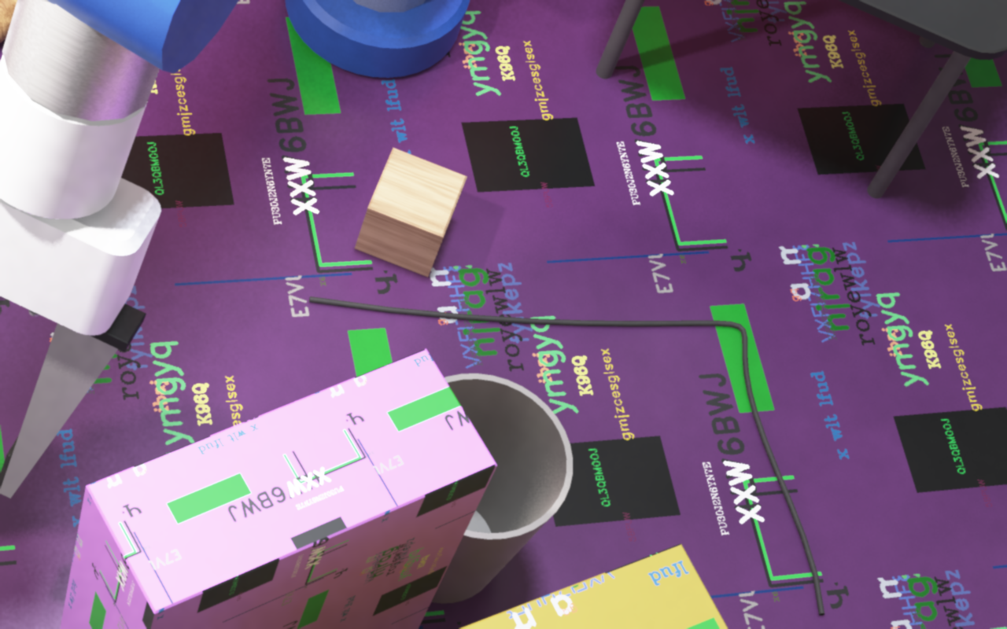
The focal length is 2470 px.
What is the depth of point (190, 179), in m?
1.299
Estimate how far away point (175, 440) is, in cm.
121.9
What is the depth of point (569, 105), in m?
1.381
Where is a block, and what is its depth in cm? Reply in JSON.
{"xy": [410, 211], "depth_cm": 127.0}
